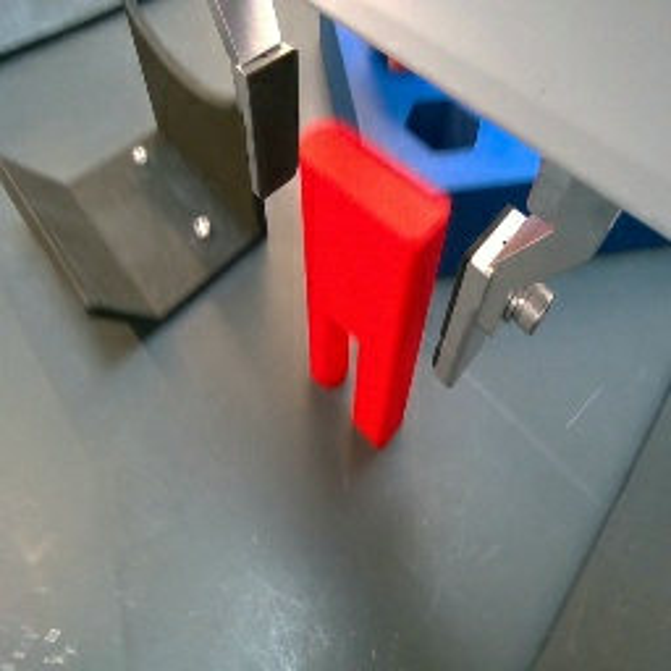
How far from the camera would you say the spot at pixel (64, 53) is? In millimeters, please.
approx. 362 mm
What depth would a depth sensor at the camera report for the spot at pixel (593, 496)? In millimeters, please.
approx. 184 mm
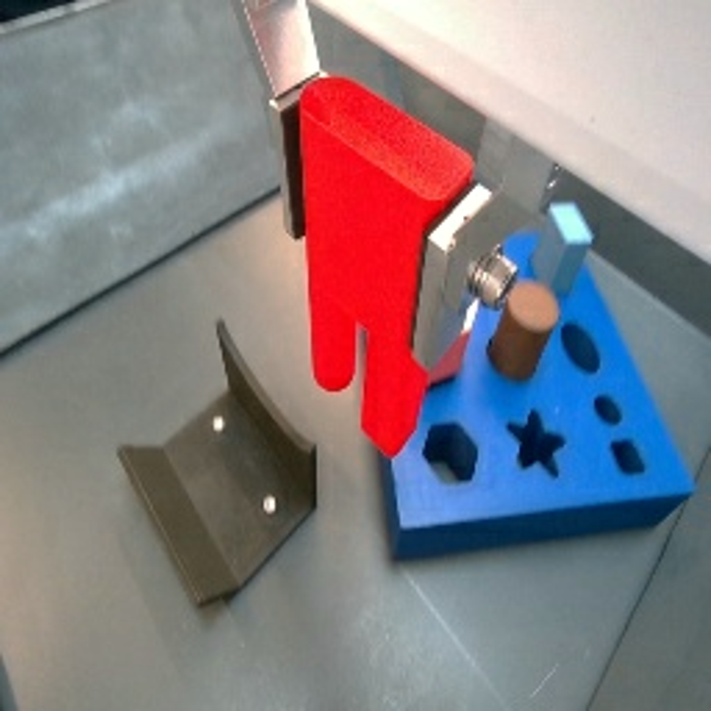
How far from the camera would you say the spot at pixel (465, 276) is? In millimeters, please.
approx. 107 mm
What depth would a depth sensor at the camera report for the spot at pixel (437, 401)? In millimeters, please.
approx. 352 mm
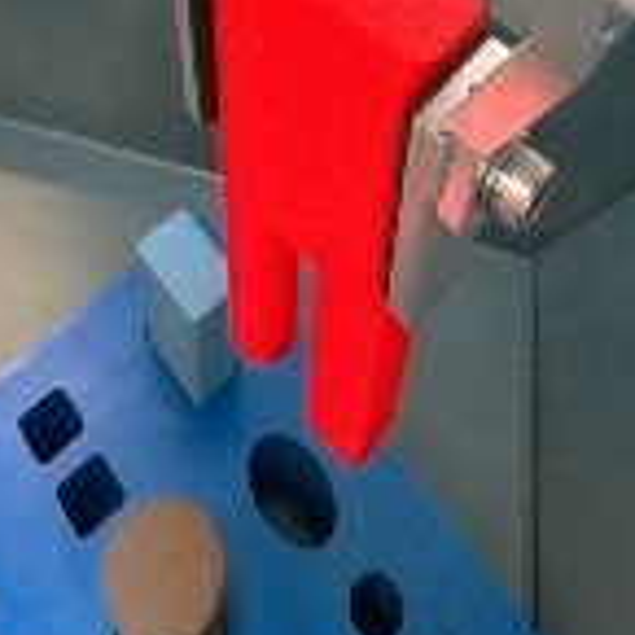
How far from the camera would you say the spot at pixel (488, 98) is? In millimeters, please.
approx. 103 mm
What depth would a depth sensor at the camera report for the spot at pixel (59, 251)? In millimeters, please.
approx. 399 mm
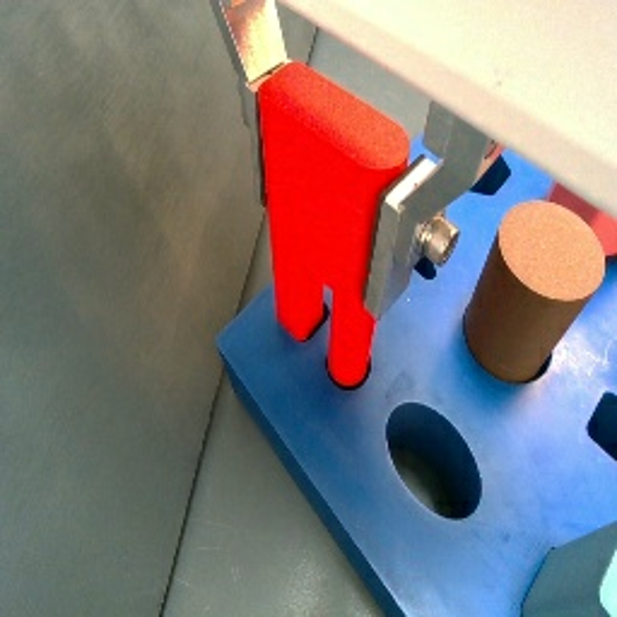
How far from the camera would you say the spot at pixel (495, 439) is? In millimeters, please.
approx. 170 mm
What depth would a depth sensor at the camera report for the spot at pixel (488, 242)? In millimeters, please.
approx. 218 mm
